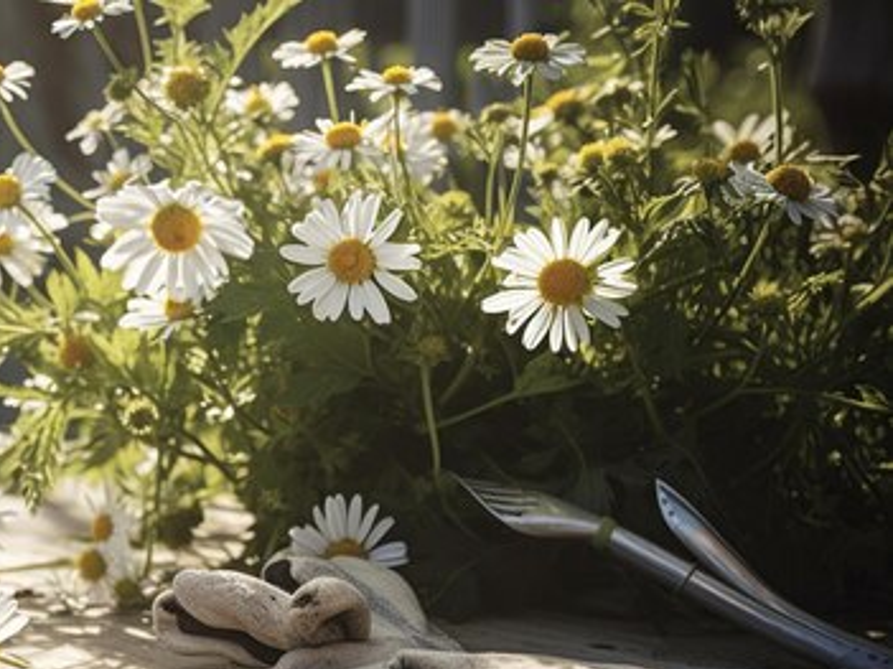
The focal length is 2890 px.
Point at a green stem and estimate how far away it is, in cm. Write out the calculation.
Position in the image: (520, 161)
Edge pixels: (505, 240), (533, 75)
Apparent size = √((533 − 505)² + (240 − 75)²) = 167 px
Actual size ≈ 7.5 cm
Distance from the camera = focal length × actual size ÷ apparent size = 2890 × 7.5 ÷ 167 = 129.8 cm
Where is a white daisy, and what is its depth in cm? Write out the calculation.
Position in the image: (560, 283)
Edge pixels: (484, 311), (629, 260)
Apparent size = √((629 − 484)² + (311 − 260)²) = 154 px
Actual size ≈ 6.5 cm
Distance from the camera = focal length × actual size ÷ apparent size = 2890 × 6.5 ÷ 154 = 122.0 cm
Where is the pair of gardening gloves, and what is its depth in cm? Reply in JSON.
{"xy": [398, 665], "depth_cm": 117.8}
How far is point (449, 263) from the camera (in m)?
1.32
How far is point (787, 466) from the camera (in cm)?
134.9
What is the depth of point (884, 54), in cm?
155.4
